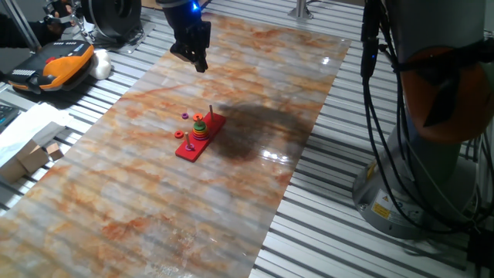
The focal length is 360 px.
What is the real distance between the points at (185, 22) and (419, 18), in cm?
44.0
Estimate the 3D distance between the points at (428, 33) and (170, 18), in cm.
47.7
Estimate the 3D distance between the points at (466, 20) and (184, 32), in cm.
50.8
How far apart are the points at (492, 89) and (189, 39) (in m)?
0.552
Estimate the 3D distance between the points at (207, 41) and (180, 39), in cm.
8.7
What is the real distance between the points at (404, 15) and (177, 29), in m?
0.441
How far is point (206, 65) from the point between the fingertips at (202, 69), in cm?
1.5
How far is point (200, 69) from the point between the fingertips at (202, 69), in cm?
2.0
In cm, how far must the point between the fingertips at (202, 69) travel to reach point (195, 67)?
3.0
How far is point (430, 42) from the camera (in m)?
0.457
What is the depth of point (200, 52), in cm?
81.3
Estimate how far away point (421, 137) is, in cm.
51.3
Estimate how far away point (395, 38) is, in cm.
50.0
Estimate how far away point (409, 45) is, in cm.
47.8
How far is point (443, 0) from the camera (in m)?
0.430
